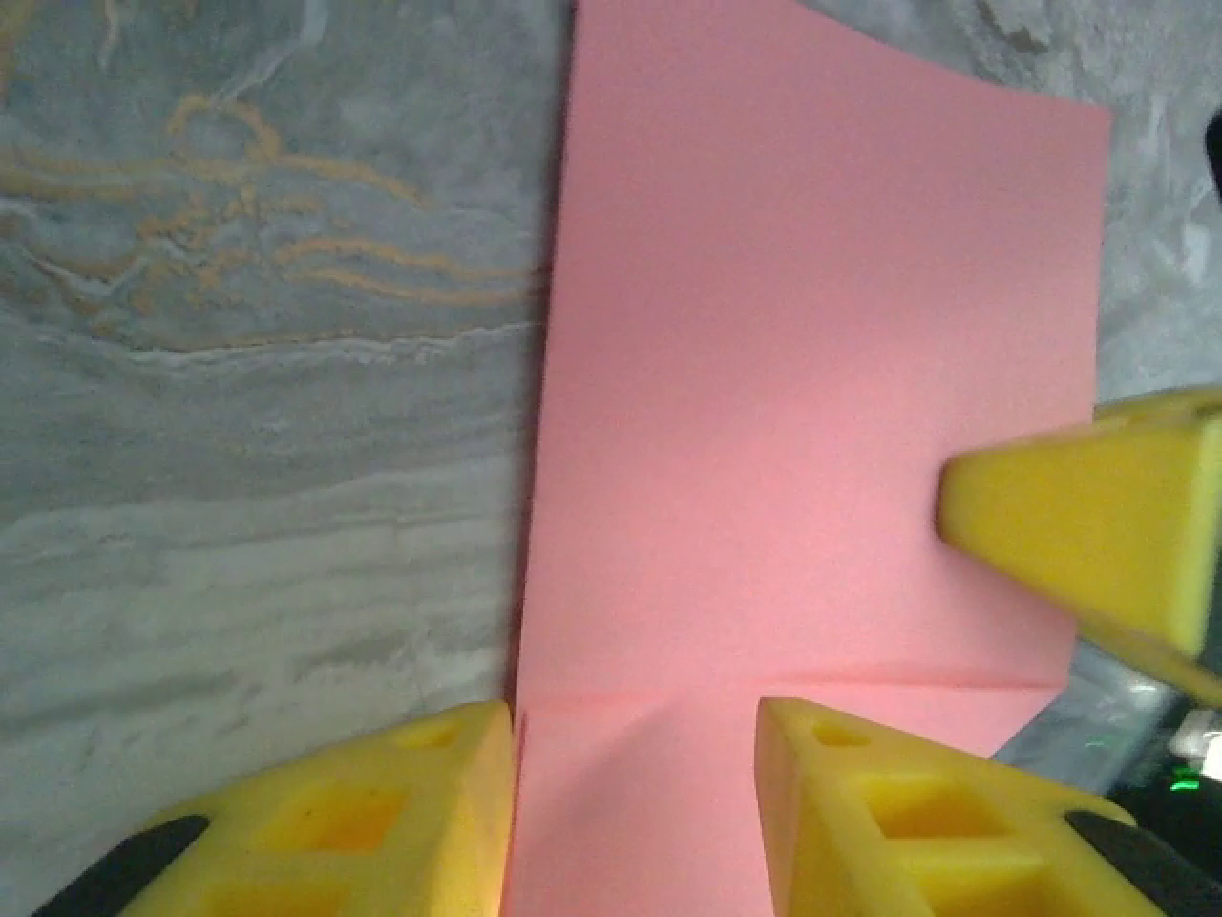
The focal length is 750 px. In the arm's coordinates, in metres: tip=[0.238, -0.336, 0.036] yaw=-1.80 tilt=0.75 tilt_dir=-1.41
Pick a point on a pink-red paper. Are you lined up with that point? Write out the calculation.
Pink-red paper: pixel (825, 285)
Spot straight below the gripper: (545, 686)
Gap right in the picture ≈ 0.049 m
Gap up in the picture ≈ 0.057 m
Picture right, in the arm's axes = (cos(yaw), sin(yaw)) = (cos(-1.80), sin(-1.80)) = (-0.227, -0.974)
Picture up, in the arm's axes = (-sin(yaw), cos(yaw)) = (0.974, -0.227)
Move = gap right × picture right + gap up × picture up = 0.049 × (-0.227, -0.974) + 0.057 × (0.974, -0.227) = (0.044, -0.061) m
New position = tip + move = (0.238, -0.336) + (0.044, -0.061) = (0.282, -0.397) m
Distance to move = √(0.044² + (-0.061)²) = 0.075 m
Lined up (within 0.02 m)? 0.075 ≥ 0.02, so no
